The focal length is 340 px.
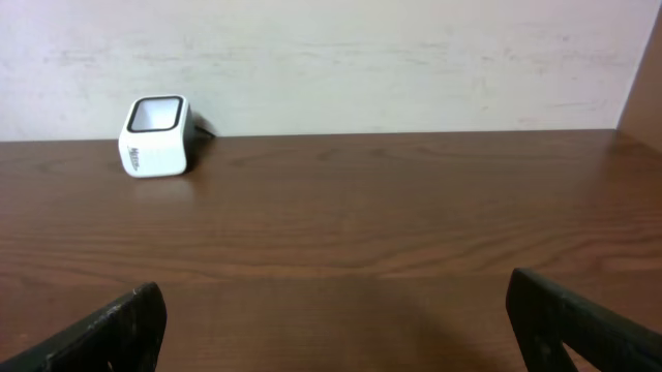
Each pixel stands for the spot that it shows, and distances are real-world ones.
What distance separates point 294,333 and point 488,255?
208mm

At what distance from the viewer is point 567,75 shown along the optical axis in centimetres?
56.3

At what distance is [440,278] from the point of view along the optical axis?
0.314 m

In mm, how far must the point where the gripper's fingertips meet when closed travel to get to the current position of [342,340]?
187

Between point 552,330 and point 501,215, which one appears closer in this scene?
point 552,330

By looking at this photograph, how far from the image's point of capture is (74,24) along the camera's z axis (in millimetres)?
513

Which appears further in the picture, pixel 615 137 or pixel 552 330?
pixel 615 137

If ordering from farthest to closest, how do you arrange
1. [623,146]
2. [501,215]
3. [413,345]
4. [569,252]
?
[623,146] → [501,215] → [569,252] → [413,345]

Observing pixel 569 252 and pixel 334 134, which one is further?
pixel 334 134

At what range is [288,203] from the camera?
1.392 ft

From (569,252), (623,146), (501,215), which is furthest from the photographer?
(623,146)

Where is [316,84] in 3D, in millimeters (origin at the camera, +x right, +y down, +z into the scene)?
(-20, -169, 565)

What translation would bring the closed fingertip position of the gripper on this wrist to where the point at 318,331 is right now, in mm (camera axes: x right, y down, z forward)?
(-8, 83, 173)

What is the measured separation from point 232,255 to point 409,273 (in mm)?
178

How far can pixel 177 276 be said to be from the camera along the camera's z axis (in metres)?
0.321

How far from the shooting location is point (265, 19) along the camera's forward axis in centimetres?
51.4

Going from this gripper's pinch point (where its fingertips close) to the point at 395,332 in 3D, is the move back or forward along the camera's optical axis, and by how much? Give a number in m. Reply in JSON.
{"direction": "forward", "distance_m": 0.171}

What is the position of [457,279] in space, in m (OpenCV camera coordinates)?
(0.121, 0.089, 0.312)

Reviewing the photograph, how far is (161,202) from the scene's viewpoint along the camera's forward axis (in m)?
0.431

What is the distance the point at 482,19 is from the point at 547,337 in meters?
0.563

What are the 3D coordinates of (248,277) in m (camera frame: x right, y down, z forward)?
(-0.075, 0.088, 0.318)

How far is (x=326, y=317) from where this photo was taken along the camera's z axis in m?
0.278

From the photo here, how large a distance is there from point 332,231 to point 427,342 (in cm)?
15.4

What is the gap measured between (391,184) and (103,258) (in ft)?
1.139

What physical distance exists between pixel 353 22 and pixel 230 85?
225 mm

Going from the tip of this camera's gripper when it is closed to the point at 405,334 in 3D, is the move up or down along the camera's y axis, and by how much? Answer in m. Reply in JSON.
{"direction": "down", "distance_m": 0.084}

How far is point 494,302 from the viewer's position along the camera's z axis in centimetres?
28.9
